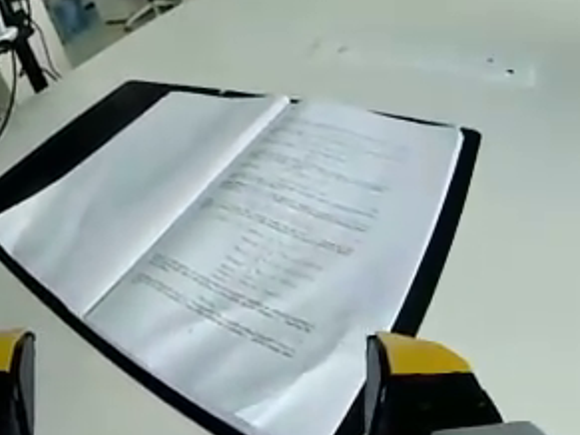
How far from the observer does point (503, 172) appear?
32.5 cm

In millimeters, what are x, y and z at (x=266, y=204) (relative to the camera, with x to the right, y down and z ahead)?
(-18, -10, 324)

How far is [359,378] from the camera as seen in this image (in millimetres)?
220

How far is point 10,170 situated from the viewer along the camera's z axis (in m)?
0.441

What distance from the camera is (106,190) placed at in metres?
0.376

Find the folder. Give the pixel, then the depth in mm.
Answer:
(415, 268), 269 mm

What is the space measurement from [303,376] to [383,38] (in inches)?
18.60

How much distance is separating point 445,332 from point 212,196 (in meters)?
0.208

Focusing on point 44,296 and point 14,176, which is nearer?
point 44,296

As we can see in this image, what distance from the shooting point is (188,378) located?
0.231 m

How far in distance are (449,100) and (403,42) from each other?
159 mm

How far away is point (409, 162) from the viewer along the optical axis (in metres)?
0.342

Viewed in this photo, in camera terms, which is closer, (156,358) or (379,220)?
(156,358)

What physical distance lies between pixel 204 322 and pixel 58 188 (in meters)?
0.253

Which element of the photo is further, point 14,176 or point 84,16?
point 84,16

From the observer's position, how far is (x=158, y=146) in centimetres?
41.9

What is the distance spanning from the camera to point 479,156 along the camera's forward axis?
34.3cm

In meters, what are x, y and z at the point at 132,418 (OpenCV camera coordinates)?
(-0.087, 0.124, 0.221)
